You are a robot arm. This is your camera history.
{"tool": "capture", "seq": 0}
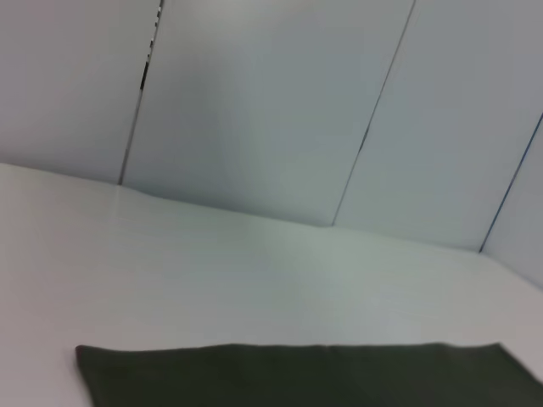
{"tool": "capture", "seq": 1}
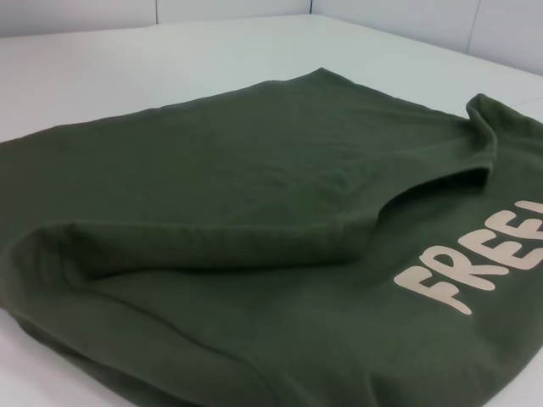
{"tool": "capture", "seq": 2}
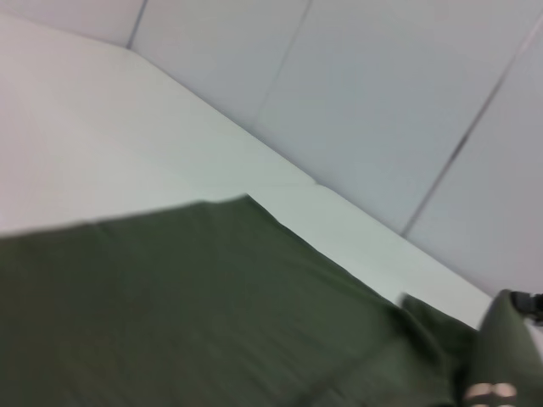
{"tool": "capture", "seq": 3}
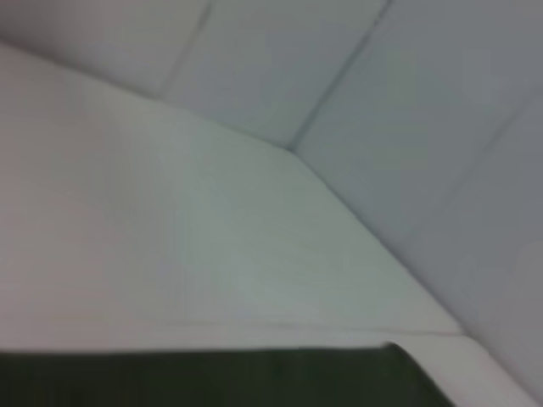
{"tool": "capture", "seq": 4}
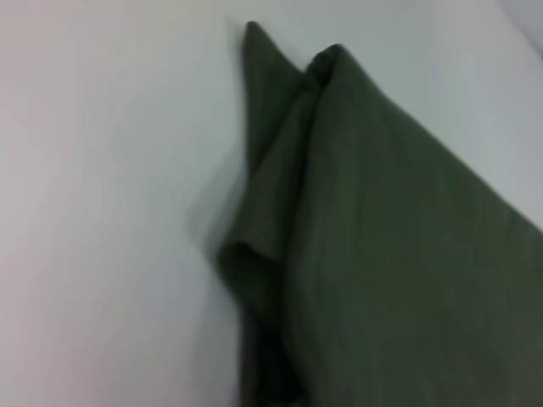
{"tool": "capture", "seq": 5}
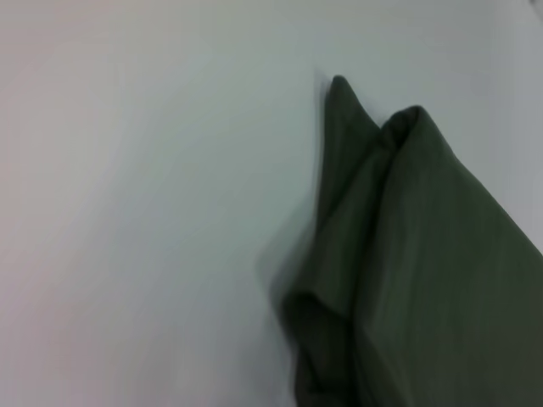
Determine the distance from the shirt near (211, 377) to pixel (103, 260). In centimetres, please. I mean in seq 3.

13.8 cm.

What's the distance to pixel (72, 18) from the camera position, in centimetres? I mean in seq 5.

18.8 cm.

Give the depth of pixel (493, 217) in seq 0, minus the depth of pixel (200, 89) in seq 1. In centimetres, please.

43.8 cm.

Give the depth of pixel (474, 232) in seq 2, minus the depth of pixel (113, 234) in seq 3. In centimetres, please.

36.8 cm.

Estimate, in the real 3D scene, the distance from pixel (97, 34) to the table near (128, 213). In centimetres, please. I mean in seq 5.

7.0 cm.

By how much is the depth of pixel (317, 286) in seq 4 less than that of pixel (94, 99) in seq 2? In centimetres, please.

52.7 cm.

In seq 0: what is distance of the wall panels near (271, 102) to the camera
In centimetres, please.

81.7 cm.

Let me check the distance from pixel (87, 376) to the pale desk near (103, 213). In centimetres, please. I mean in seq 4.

5.6 cm.

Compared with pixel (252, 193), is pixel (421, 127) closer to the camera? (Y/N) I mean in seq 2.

N.

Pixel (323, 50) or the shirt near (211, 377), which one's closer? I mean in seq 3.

The shirt near (211, 377).

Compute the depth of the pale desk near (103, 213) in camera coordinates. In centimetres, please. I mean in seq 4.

18.3 cm.

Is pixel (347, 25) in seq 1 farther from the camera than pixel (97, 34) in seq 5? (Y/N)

Y.

